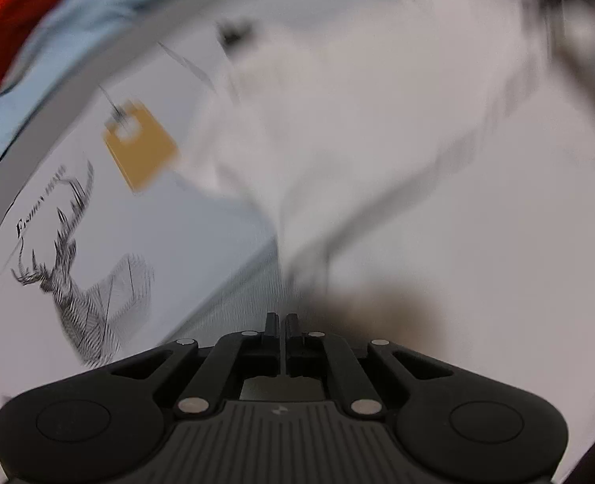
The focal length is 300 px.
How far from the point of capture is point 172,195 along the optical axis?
241mm

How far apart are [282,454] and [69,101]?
51.1 cm

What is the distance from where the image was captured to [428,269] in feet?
0.647

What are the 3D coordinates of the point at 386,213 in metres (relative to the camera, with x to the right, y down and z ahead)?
(0.065, -0.021, 0.211)

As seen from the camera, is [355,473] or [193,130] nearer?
[355,473]

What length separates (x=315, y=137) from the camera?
23.6 centimetres

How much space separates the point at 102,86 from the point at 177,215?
274 mm

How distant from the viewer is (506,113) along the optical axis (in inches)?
8.59

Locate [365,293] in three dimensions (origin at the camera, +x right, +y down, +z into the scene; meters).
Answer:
(0.046, 0.035, 0.196)

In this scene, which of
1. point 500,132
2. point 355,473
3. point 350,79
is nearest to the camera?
point 355,473

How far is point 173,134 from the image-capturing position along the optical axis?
0.260 meters

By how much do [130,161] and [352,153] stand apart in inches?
8.50

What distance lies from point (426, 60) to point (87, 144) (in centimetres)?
39.9

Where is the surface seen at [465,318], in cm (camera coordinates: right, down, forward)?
(12.2, 5.4, 18.5)

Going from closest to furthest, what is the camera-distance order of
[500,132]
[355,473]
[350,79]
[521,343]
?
[355,473] < [521,343] < [500,132] < [350,79]

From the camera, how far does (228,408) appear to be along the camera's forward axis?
5.9 centimetres

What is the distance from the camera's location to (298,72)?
262mm

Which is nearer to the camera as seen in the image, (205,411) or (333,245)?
(205,411)

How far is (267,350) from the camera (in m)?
0.101

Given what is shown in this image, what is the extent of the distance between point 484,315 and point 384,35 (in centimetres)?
30.3

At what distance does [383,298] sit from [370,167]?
0.328ft

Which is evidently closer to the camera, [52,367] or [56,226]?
[52,367]

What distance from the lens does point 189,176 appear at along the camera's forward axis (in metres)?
0.244
